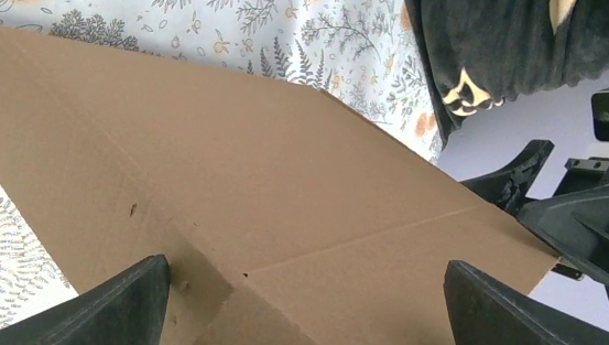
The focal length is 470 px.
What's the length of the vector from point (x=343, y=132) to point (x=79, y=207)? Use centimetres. 18.6 cm
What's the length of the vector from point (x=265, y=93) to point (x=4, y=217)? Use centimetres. 17.7 cm
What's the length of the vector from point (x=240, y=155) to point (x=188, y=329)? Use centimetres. 8.6 cm
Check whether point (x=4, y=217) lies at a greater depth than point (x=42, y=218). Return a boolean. true
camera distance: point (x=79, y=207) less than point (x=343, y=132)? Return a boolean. true
